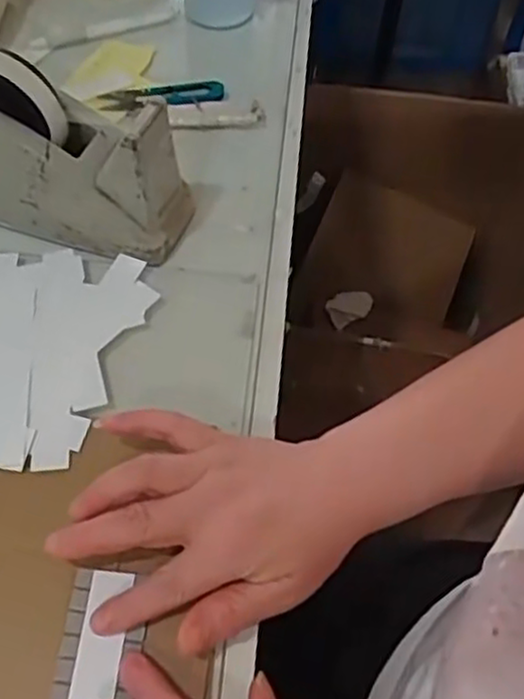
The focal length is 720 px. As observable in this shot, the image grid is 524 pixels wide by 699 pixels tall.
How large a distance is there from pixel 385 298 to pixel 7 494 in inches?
33.74

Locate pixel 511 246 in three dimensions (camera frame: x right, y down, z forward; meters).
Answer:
(0.389, -0.163, 1.148)

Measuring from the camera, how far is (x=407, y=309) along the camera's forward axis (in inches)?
46.35

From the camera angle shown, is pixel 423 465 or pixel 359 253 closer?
pixel 423 465

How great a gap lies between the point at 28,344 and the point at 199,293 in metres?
0.116

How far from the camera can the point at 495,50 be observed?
1.857 metres

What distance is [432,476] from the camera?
389 millimetres

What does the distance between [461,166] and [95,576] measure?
874 mm

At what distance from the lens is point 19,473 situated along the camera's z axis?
0.401 metres

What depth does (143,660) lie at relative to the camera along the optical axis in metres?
0.349

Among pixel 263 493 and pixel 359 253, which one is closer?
pixel 263 493

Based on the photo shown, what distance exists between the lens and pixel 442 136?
1021 mm

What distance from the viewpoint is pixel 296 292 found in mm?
1146

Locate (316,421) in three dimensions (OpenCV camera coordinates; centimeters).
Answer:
(6.4, 8.3, 86.9)

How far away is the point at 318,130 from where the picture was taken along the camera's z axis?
1.023 m

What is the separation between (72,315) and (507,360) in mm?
265

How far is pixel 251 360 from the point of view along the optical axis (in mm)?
461

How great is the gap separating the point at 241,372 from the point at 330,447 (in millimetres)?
86

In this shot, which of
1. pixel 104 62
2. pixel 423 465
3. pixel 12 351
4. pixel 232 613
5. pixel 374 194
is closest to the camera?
pixel 232 613

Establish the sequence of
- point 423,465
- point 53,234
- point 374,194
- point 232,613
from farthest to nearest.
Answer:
point 374,194
point 53,234
point 423,465
point 232,613

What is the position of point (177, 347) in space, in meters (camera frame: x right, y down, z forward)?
(-0.054, -0.002, 0.458)

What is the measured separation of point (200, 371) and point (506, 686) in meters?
0.242

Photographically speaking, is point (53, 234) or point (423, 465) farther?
point (53, 234)
